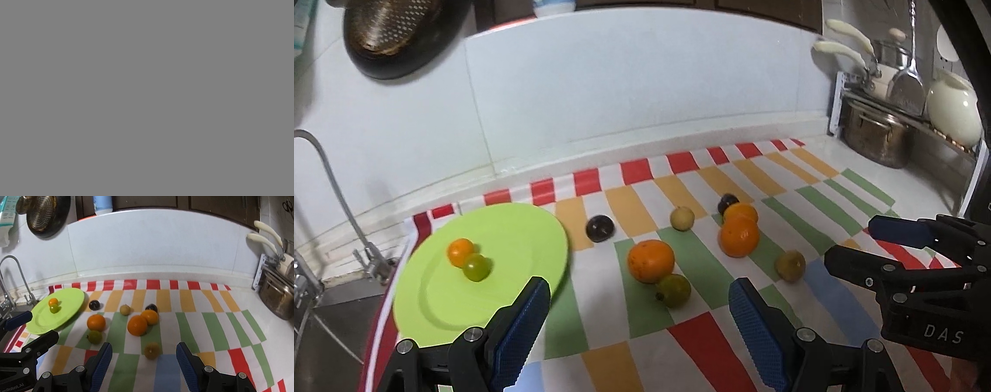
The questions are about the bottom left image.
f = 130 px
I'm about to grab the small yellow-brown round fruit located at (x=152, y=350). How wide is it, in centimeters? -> 2.8 cm
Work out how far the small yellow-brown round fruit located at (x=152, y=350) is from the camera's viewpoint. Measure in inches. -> 7.5 in
